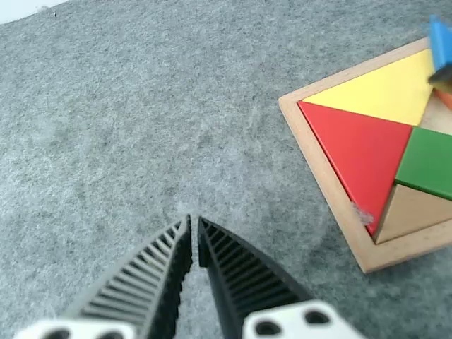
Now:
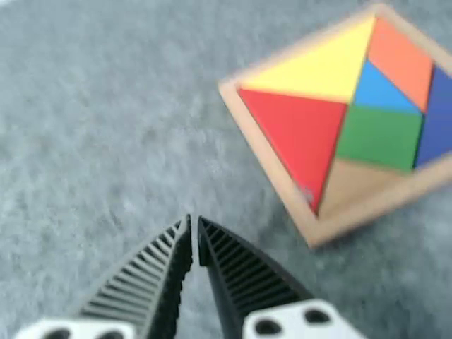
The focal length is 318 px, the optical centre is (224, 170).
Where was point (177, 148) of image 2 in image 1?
[232, 156]
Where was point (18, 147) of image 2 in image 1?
[79, 138]
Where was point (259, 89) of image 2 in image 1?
[321, 105]
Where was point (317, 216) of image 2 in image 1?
[373, 241]
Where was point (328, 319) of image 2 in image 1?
on the gripper
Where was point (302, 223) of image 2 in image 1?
[358, 247]
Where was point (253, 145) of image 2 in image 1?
[311, 161]
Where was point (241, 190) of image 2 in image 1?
[295, 205]
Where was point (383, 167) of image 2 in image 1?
[449, 200]
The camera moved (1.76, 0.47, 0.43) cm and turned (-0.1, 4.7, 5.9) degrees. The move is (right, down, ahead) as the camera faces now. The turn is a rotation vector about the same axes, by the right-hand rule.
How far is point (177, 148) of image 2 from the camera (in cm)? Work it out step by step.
In image 1: (232, 156)
Lens distortion: small
Without the rotation = (232, 156) rotated by (0.1, -4.7, -5.9) degrees = (204, 156)
Parallax in x = 204 - 177 = 27 px
Pixels from centre = 204 - 224 = -20 px
Depth = (focal length * move right - pixels from centre * move ahead) / parallax = (318 * 1.76 - (-20) * 0.43) / 27 = (559.68 - (-8.6)) / 27 = 568.28 / 27 = 21.0 cm
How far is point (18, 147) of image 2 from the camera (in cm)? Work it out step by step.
In image 1: (79, 138)
Lens distortion: small
Without the rotation = (79, 138) rotated by (0.1, -4.7, -5.9) degrees = (43, 153)
Parallax in x = 43 - 18 = 25 px
Pixels from centre = 43 - 224 = -181 px
Depth = (focal length * move right - pixels from centre * move ahead) / parallax = (318 * 1.76 - (-181) * 0.43) / 25 = (559.68 - (-77.83)) / 25 = 637.51 / 25 = 25.5 cm
